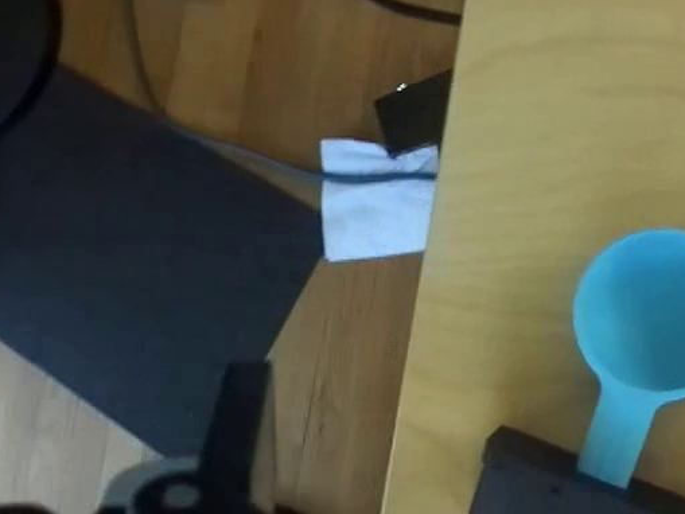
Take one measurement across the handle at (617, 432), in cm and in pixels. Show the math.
Real size ≈ 4.0 cm
Opposite edges: (600, 481), (632, 392)
Apparent size = √((632 - 600)² + (481 - 392)²) = 95 px
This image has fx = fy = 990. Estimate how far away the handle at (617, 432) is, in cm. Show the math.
Distance from the camera = focal length · real size / apparent size = 990 · 4.0 / 95 = 41.7 cm
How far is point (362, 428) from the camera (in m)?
1.249
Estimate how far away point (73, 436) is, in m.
1.391
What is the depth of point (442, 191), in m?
0.474
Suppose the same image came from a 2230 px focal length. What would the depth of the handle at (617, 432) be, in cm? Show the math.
Distance from the camera = focal length · real size / apparent size = 2230 · 4.0 / 95 = 93.9 cm
